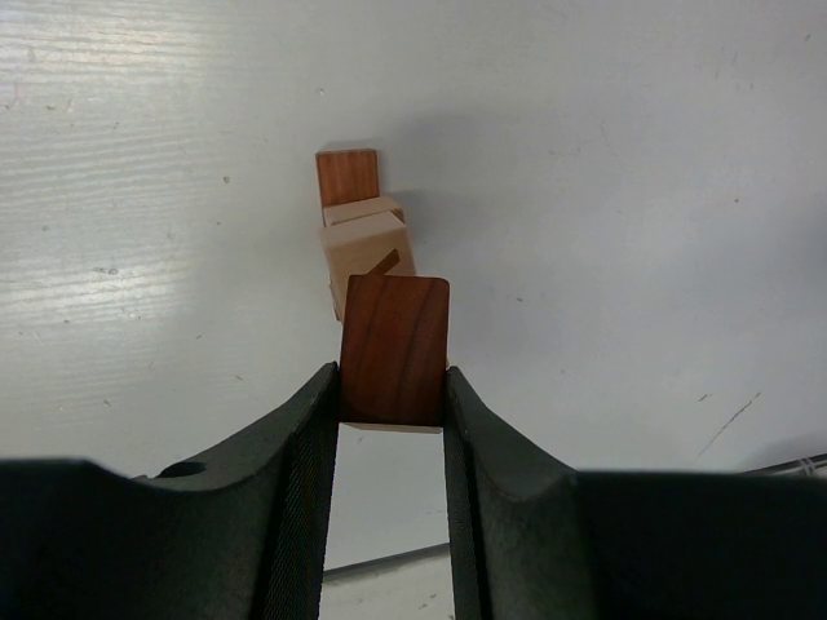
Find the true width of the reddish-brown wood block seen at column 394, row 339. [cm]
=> around 3.0 cm
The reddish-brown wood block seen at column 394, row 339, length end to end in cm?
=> around 4.2 cm
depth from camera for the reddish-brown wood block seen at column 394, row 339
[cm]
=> around 14.5 cm
